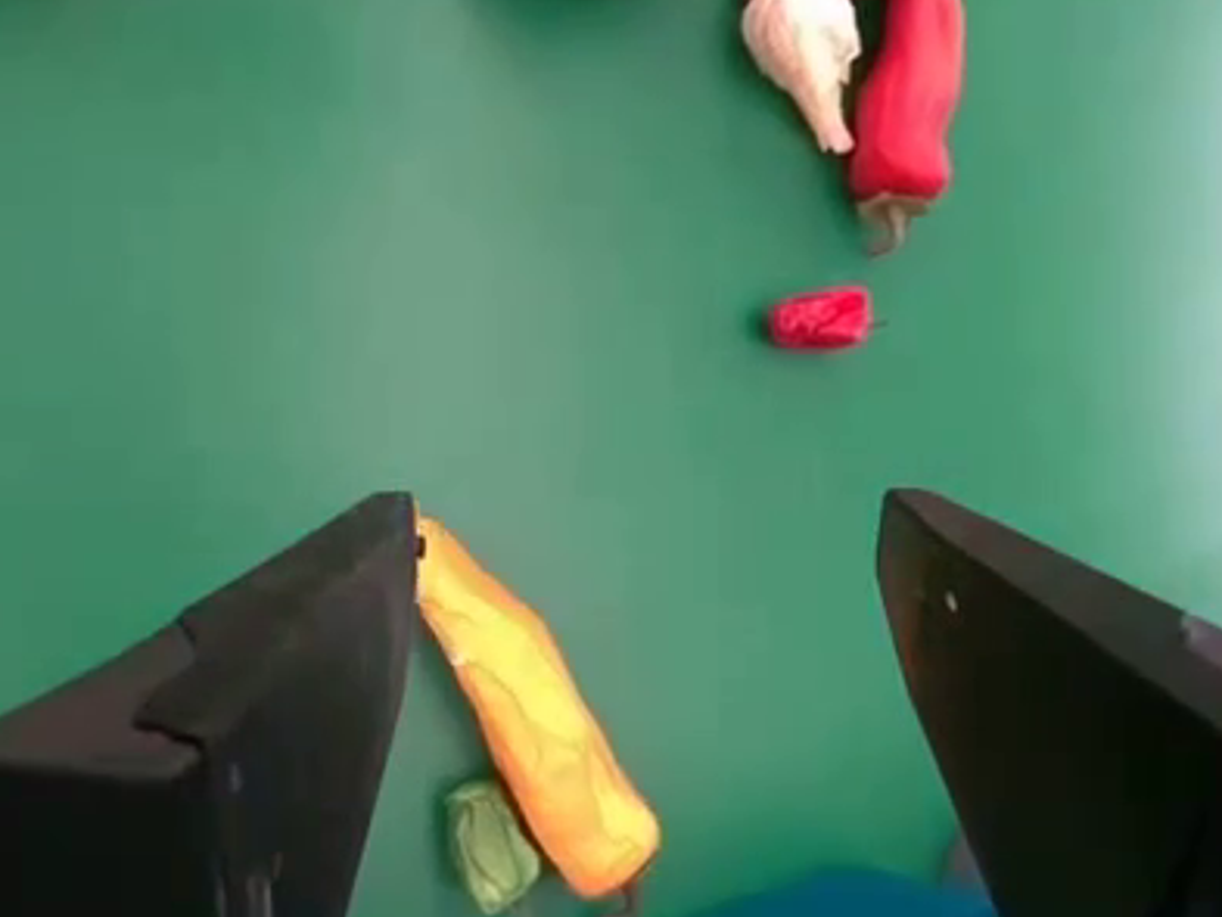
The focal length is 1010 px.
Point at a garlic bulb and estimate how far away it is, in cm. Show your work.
Pixel: (800, 26)
Endpoints: (776, 81), (857, 41)
Span in the image = sqrt((857 - 776)^2 + (81 - 41)^2) = 90 px
True span: about 3.2 cm
Distance = focal length * true span / span in the image = 1010 * 3.2 / 90 = 35.9 cm
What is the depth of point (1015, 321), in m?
0.411
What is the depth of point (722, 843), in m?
0.333
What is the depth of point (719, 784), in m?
0.336
